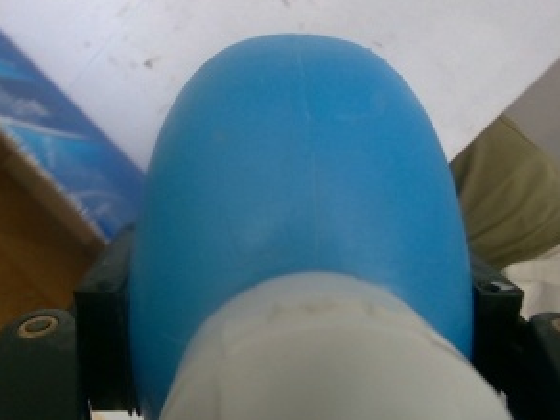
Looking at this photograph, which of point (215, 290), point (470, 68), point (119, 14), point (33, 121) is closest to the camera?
point (215, 290)

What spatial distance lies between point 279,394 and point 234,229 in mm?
32

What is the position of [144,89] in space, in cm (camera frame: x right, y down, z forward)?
(-12.3, -11.0, 37.0)

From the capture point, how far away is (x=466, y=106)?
1.291ft

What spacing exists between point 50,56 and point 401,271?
394 millimetres

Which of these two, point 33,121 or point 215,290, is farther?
point 33,121

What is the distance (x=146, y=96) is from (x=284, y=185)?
1.094 feet

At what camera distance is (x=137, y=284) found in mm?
79

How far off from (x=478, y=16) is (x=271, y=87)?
37.3 centimetres

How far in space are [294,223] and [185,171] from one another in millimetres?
24

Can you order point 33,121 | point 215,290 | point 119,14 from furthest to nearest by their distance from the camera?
point 119,14 → point 33,121 → point 215,290

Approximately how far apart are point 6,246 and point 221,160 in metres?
0.29

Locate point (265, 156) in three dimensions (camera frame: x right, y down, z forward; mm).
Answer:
(-3, -10, 79)

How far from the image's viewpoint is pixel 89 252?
383 millimetres

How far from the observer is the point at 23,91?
277 millimetres

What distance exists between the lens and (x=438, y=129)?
1.299 feet

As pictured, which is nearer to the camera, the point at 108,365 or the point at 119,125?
the point at 108,365

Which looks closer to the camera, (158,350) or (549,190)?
(158,350)

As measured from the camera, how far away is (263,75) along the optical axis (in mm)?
87

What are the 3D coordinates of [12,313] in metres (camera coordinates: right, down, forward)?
(-0.174, 0.067, 0.252)

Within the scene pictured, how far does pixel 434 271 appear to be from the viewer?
0.266 ft

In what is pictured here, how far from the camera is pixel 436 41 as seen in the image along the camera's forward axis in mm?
383

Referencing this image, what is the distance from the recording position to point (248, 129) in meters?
0.08
